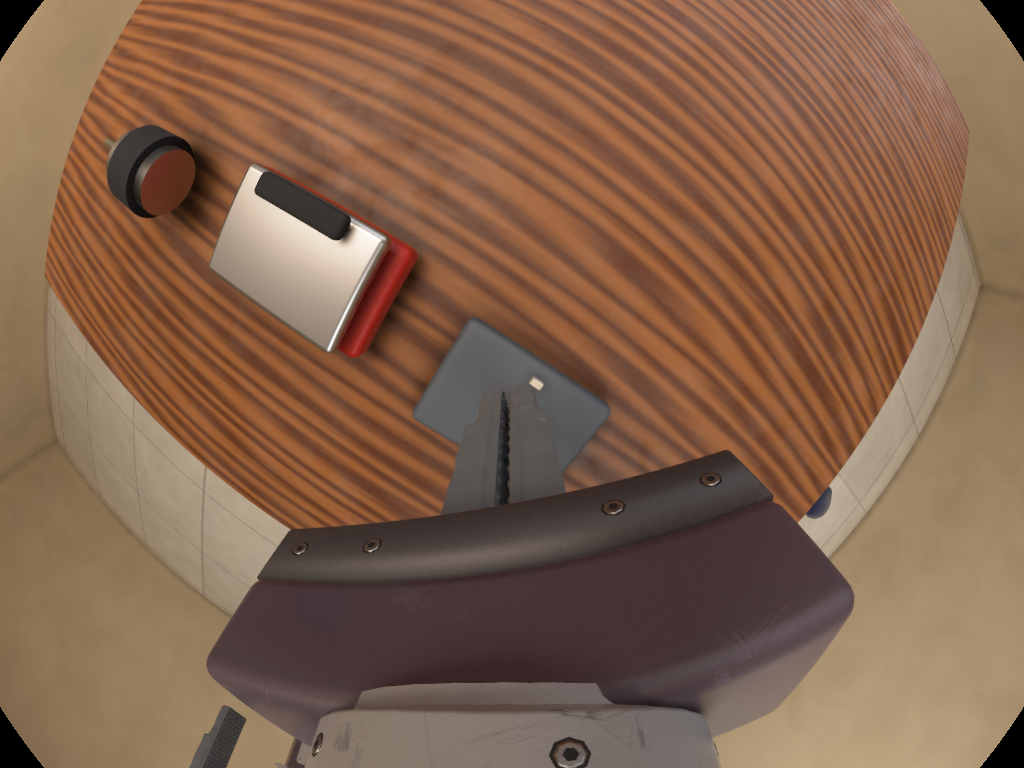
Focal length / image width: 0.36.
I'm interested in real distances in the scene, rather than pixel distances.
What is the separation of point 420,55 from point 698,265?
11.84 inches

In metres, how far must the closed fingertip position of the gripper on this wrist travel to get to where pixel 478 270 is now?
0.139

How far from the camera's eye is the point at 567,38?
0.680 ft

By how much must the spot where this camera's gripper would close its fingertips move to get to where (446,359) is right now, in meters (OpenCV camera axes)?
(-0.051, -0.032, 0.094)

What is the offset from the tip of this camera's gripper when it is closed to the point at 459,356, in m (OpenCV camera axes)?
(-0.040, -0.034, 0.092)

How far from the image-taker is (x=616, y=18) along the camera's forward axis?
0.196 metres

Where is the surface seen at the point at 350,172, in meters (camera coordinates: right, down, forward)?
(-0.134, -0.176, 0.248)

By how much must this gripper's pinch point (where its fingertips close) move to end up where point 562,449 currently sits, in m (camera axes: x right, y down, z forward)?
(0.043, 0.043, 0.118)

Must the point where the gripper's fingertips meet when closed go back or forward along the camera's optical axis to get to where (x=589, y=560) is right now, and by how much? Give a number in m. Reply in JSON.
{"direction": "back", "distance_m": 0.132}

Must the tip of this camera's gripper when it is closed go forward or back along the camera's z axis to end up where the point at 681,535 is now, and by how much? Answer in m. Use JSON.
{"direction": "back", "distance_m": 0.133}

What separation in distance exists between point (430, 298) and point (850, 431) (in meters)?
0.525

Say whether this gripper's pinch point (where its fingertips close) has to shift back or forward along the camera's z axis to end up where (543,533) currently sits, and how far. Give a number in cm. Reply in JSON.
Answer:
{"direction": "back", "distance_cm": 12.2}

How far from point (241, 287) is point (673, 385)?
37.9cm

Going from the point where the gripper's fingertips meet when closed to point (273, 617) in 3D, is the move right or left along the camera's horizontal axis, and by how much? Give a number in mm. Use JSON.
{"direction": "left", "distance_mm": 45}

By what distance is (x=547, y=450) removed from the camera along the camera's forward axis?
4.46 inches

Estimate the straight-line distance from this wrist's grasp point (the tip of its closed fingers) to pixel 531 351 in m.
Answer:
0.121

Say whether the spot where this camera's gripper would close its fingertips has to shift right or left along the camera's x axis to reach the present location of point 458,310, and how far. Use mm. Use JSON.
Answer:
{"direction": "left", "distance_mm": 43}

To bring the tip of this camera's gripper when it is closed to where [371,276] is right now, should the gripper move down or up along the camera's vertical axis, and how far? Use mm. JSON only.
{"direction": "up", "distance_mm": 88}

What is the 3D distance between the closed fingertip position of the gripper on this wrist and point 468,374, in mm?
104

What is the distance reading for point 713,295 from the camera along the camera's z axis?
11.04 inches
